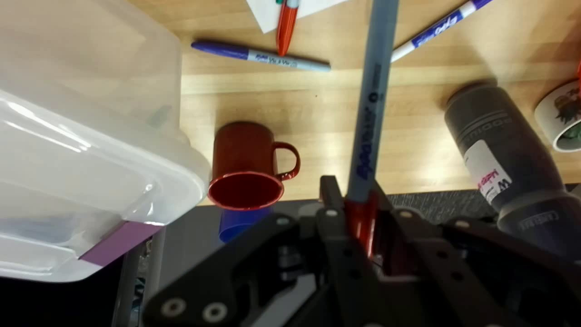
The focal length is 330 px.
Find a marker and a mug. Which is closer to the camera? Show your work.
Marker: at (220, 49), depth ≈ 32.7 cm
Mug: at (247, 187), depth ≈ 43.6 cm
Comparison: 32.7 < 43.6
Closer: marker
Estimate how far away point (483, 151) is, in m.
0.36
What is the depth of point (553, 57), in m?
0.40
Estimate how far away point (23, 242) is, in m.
0.29
